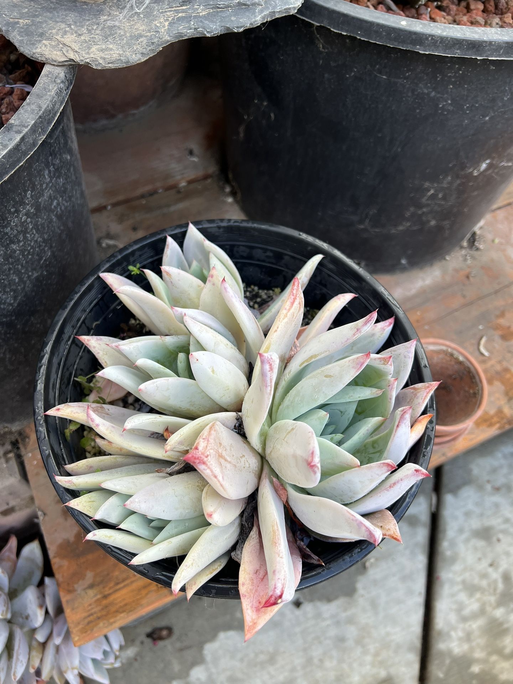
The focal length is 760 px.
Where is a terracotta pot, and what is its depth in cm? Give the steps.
Location: (127, 84)
Endpoints: (72, 107), (187, 57)
Span in pixels = sqrt((187 - 72)**2 + (107 - 57)**2) = 125 px
True span ~ 10.3 cm
Distance = focal length * true span / span in pixels = 760 * 10.3 / 125 = 62.6 cm
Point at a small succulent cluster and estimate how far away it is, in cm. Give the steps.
Location: (243, 429)
Endpoints: (48, 412), (424, 474)
Span in pixels = sqrt((424 - 48)**2 + (474 - 412)**2) = 381 px
True span ~ 18.4 cm
Distance = focal length * true span / span in pixels = 760 * 18.4 / 381 = 36.7 cm
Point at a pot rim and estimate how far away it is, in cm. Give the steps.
Location: (157, 566)
Endpoints: (42, 353), (428, 460)
Span in pixels = sqrt((428 - 42)**2 + (460 - 353)**2) = 401 px
True span ~ 21.0 cm
Distance = focal length * true span / span in pixels = 760 * 21.0 / 401 = 39.8 cm
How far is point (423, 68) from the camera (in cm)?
43.6
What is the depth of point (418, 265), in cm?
62.0
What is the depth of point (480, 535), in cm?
63.0
